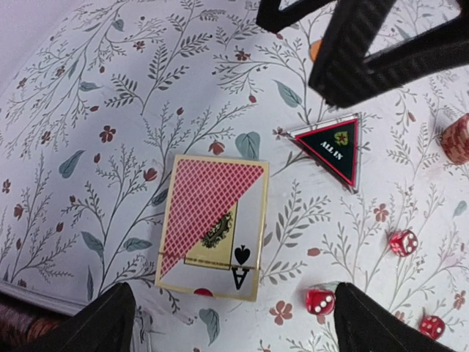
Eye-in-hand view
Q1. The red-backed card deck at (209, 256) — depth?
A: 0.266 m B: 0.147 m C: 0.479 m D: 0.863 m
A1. B

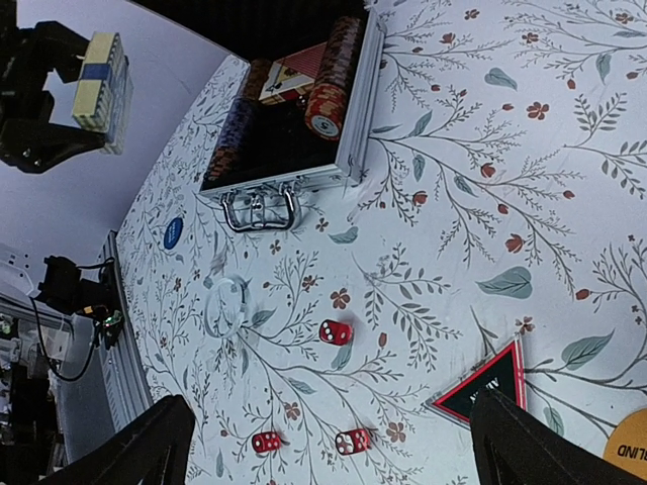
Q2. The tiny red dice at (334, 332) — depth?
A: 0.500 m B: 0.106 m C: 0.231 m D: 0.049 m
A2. C

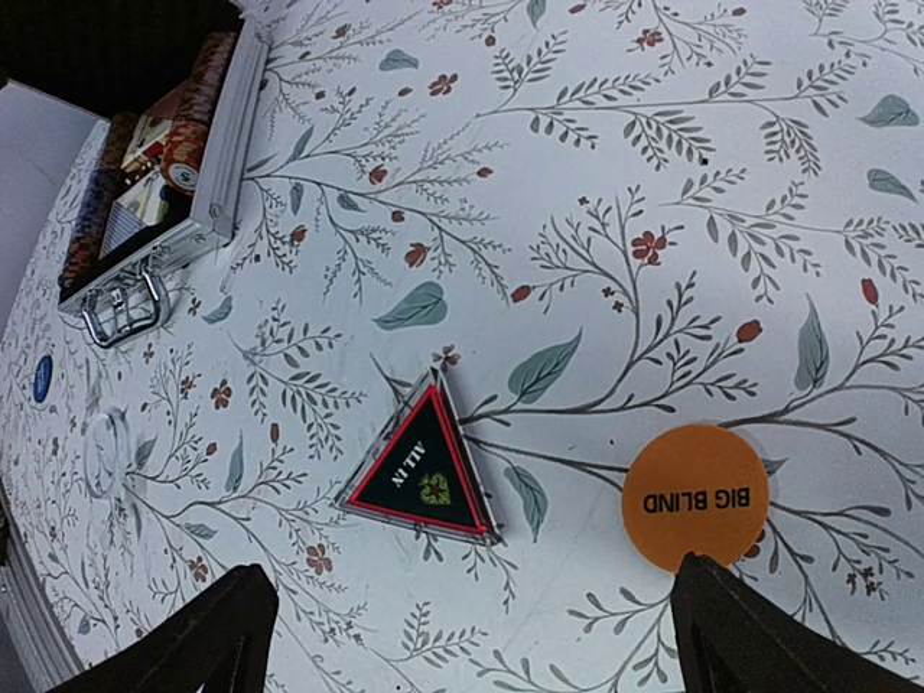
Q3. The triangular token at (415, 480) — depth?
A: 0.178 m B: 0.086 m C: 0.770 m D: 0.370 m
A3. A

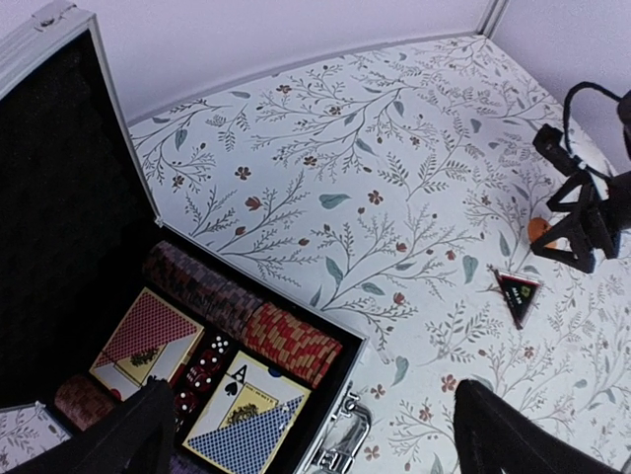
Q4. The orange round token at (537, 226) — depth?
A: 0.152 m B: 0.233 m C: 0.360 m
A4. C

